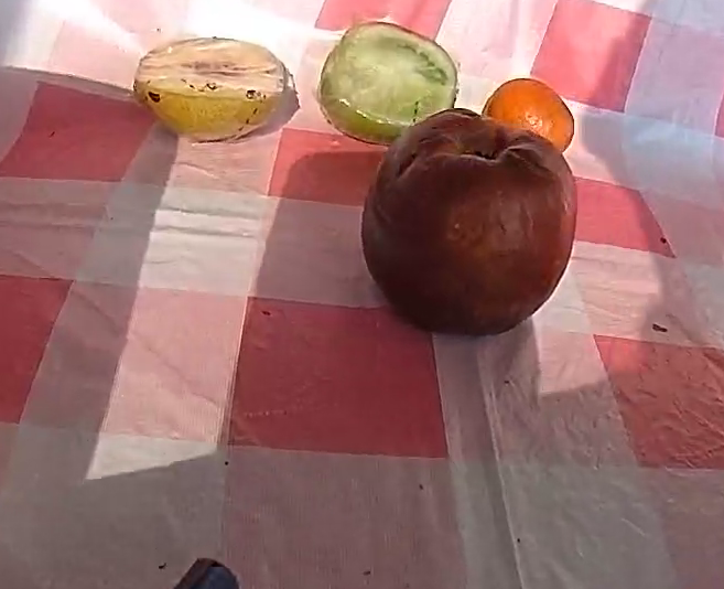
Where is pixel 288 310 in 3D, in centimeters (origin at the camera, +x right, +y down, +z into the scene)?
(-2.2, 0.4, 20.3)

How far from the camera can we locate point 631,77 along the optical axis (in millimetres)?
323

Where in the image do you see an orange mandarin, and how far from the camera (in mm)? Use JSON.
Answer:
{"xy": [530, 110], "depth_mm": 285}

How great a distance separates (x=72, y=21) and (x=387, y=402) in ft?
0.72

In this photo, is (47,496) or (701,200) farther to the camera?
(701,200)

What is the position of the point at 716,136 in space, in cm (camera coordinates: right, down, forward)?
(19.2, -9.4, 33.6)

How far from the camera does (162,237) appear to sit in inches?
8.68

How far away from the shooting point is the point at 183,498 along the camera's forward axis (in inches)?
5.92

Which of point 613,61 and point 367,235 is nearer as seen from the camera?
point 367,235

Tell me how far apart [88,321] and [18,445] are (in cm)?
4.6

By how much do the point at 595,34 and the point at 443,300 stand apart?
200 millimetres

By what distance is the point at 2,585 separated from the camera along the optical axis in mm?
125

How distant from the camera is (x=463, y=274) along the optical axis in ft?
0.60

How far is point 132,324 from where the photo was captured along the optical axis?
0.623ft

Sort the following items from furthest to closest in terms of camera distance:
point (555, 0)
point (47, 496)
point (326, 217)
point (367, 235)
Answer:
point (555, 0) > point (326, 217) > point (367, 235) > point (47, 496)

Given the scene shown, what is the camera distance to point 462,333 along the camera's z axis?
200mm

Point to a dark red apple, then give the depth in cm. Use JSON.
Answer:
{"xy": [471, 224], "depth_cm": 17.8}

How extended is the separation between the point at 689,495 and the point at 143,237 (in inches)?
7.42

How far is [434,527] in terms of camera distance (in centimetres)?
15.3
